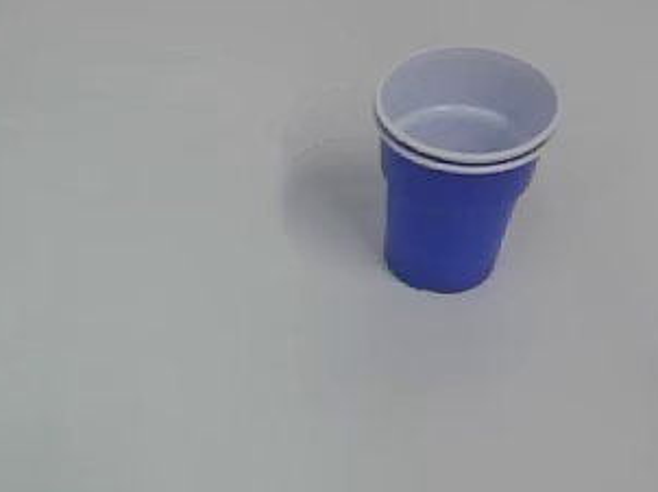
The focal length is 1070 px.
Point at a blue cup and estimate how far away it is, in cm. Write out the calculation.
Position in the image: (467, 116)
Endpoints: (466, 48), (466, 288)
Span in pixels = 288 - 48 = 240 px
Real span ~ 10.1 cm
Distance = focal length * real span / span in pixels = 1070 * 10.1 / 240 = 45.0 cm
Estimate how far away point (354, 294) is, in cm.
47.8
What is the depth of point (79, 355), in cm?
45.9
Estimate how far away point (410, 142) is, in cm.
41.1
